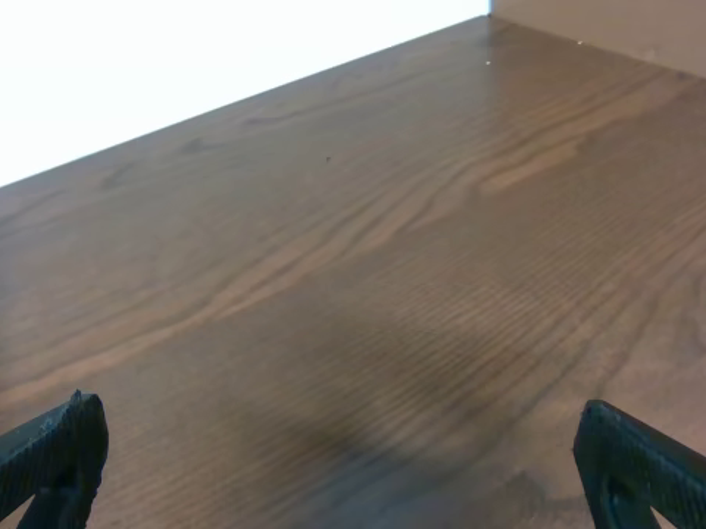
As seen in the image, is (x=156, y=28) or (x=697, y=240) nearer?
(x=697, y=240)

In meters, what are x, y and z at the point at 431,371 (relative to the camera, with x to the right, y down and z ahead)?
(0.044, 0.059, 0.267)

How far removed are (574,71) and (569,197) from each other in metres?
0.224

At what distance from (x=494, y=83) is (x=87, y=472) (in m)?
0.526

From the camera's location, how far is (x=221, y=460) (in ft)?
0.808

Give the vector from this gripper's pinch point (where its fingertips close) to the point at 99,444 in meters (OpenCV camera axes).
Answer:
(-0.047, 0.001, -0.003)

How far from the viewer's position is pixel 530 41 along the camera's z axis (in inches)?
22.87

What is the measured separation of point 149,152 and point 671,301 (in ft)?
1.636

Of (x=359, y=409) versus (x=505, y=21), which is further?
(x=505, y=21)

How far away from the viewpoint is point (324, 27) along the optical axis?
1.935 ft

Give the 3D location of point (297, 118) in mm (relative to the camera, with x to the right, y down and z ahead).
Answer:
(-61, -162, 525)

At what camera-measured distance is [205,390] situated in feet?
0.917

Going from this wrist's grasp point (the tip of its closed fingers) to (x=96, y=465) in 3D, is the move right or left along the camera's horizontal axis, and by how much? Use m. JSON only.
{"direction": "left", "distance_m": 0.047}

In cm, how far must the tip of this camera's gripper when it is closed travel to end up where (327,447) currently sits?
16.0

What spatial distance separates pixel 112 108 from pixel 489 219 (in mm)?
438

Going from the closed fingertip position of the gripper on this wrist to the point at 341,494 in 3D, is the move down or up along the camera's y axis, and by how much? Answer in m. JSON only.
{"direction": "down", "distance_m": 0.074}

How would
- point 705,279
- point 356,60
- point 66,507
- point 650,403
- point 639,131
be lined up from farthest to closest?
point 356,60 > point 639,131 > point 705,279 > point 650,403 > point 66,507

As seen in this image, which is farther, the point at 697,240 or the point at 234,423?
the point at 697,240

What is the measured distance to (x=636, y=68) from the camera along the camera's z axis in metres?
0.488

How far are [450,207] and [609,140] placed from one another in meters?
0.157

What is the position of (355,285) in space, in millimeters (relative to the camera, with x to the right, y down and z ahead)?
(1, 14, 325)

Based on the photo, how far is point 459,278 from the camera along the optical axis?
315 mm

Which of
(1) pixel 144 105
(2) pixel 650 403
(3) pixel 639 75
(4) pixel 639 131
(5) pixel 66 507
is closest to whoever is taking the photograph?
(5) pixel 66 507

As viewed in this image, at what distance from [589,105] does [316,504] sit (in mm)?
420

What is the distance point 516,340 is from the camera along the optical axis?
27.4cm

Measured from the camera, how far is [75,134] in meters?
0.529

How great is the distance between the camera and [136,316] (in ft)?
1.098
